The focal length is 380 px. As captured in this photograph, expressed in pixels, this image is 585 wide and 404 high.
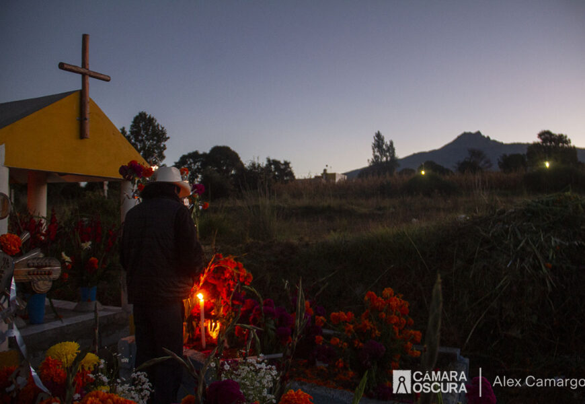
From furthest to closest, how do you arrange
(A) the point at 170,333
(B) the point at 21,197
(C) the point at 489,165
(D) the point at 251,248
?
(C) the point at 489,165, (B) the point at 21,197, (D) the point at 251,248, (A) the point at 170,333

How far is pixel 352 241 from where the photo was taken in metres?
5.81

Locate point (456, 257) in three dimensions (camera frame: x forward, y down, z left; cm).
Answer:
(495, 72, -211)

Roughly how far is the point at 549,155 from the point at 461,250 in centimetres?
4288

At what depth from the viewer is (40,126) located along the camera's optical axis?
481cm

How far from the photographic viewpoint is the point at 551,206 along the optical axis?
16.2 feet

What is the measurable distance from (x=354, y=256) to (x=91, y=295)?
11.9 ft

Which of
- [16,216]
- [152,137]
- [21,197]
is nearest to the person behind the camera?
[16,216]

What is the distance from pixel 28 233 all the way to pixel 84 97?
377cm

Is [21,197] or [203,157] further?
[203,157]

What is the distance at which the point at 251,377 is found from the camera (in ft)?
3.72

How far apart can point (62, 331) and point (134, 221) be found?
2345mm

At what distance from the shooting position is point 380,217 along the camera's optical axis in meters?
8.66

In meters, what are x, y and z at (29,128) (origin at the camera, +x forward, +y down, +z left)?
(4.70, -0.90, 3.23)

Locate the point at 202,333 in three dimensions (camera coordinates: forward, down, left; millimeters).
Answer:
(3602, 1236, 850)

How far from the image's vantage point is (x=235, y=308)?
370 cm

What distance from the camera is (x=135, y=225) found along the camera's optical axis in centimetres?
296

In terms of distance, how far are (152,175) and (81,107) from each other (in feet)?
7.90

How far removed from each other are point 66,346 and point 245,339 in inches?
111

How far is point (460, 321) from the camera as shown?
14.6 ft

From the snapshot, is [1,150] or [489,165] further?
[489,165]

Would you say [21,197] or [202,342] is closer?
[202,342]

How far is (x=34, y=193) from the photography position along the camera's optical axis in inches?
265
